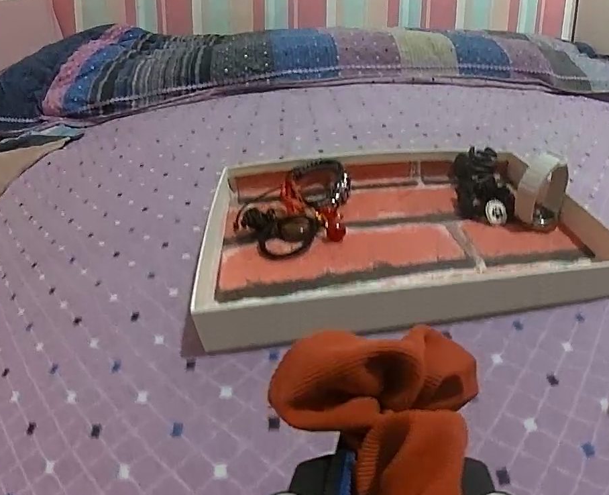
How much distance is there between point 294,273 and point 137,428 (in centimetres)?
16.3

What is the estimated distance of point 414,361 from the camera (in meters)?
0.093

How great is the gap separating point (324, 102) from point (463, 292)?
67.0 cm

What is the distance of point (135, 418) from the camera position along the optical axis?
208 mm

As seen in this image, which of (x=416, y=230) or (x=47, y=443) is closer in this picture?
(x=47, y=443)

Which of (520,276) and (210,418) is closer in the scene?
(210,418)

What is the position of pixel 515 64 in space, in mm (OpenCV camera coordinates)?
(577, -566, 1017)

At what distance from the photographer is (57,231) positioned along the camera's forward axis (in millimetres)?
442

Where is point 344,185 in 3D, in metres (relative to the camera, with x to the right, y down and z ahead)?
(0.038, -0.062, 0.408)

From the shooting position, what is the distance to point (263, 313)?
237 millimetres

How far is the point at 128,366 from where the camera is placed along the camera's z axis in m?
0.245

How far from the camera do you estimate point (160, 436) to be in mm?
196

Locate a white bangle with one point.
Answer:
(542, 180)

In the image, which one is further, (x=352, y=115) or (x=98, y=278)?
(x=352, y=115)

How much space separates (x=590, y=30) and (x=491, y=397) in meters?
1.911

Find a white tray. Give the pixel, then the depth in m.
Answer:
(408,307), 0.244 m

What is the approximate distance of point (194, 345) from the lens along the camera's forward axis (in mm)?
257

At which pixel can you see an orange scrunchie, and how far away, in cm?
(388, 414), 9.0 cm

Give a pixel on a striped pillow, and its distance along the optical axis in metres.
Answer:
(288, 59), 0.999 metres

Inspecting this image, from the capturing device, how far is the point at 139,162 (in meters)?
0.607

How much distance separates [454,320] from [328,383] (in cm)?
18.3
